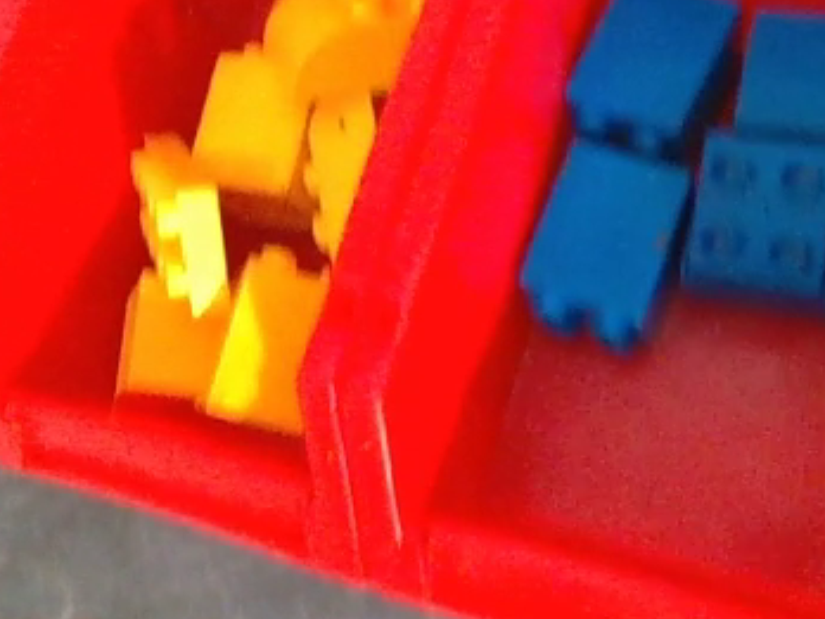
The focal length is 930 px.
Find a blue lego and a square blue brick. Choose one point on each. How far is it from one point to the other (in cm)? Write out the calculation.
Blue lego: pixel (646, 86), depth ≈ 22.9 cm
Square blue brick: pixel (762, 238), depth ≈ 21.1 cm
Difference in the image plane ≈ 4.7 cm
Depth difference = 22.9 - 21.1 = 1.8 cm
Total distance = √(difference in the image plane² + depth difference²) = √(4.7² + 1.8²) = 5.0 cm
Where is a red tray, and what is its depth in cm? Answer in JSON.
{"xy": [752, 506], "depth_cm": 23.5}
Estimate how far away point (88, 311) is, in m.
0.27
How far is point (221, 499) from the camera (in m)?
0.23
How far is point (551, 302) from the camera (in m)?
0.23
